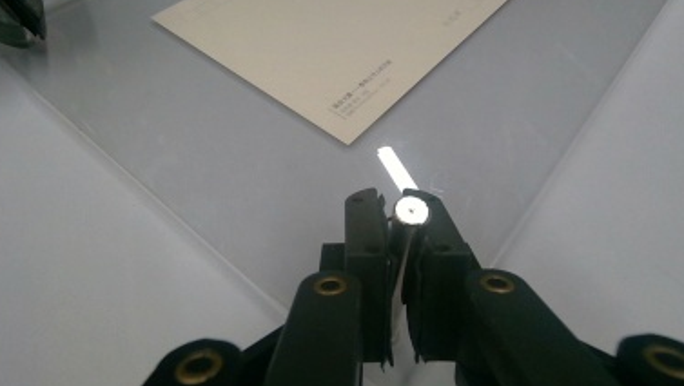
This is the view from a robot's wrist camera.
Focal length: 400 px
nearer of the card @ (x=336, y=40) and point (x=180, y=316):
point (x=180, y=316)
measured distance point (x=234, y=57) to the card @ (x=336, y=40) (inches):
2
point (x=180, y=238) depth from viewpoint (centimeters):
14
